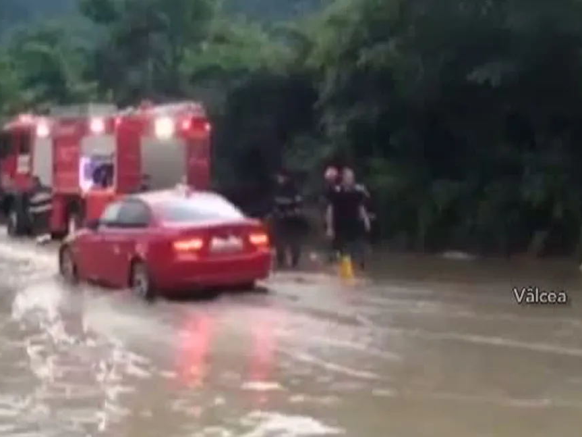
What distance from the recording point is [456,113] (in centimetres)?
2941

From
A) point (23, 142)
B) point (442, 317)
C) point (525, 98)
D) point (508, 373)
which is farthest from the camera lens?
point (23, 142)

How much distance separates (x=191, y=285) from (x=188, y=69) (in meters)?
31.3

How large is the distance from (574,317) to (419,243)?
42.6 ft

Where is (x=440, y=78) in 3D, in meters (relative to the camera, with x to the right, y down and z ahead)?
(2.92, -2.72, 28.12)

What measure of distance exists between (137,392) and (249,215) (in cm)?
1605

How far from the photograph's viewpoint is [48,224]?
3426cm

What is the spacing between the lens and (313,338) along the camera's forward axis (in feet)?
47.1

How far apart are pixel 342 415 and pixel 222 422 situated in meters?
0.89

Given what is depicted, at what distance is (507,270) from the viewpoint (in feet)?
77.5

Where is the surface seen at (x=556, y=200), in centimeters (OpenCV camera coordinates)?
(480, -32, 2619)

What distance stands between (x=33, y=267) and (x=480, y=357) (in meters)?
13.6

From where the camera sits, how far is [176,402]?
35.5ft

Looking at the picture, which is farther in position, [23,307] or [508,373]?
[23,307]

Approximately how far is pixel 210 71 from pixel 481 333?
105ft

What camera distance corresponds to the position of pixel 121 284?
19.3 m

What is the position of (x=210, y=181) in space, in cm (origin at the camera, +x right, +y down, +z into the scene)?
(-170, -78, 3019)

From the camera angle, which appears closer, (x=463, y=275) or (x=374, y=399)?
(x=374, y=399)

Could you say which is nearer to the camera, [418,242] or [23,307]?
[23,307]

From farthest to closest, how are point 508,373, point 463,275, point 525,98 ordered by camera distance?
point 525,98 → point 463,275 → point 508,373

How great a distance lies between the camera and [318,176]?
32.3 meters

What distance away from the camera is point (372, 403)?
10.7 m

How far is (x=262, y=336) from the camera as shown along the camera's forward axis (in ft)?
47.8
